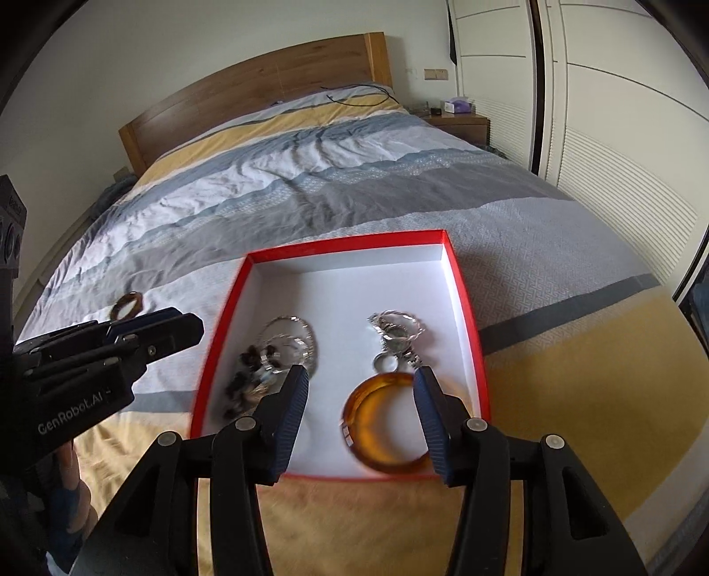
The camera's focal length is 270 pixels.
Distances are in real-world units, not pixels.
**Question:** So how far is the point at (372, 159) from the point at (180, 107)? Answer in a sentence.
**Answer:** Between the point at (372, 159) and the point at (180, 107), the distance is 158.7cm.

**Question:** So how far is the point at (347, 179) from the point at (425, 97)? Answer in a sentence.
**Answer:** Between the point at (347, 179) and the point at (425, 97), the distance is 156.7cm.

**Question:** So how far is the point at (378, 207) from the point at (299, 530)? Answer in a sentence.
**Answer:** Between the point at (378, 207) and the point at (299, 530), the distance is 36.2cm.

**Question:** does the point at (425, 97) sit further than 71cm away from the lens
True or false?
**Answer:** True.

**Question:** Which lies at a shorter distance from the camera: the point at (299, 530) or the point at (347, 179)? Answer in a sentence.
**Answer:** Between the point at (299, 530) and the point at (347, 179), the one that comes first in depth is the point at (299, 530).

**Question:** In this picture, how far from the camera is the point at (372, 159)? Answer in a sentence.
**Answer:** Looking through the camera, the point at (372, 159) is about 52.9cm away.

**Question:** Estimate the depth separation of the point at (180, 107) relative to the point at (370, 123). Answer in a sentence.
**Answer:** How much farther the point at (180, 107) is than the point at (370, 123) from the camera: 24.9cm.

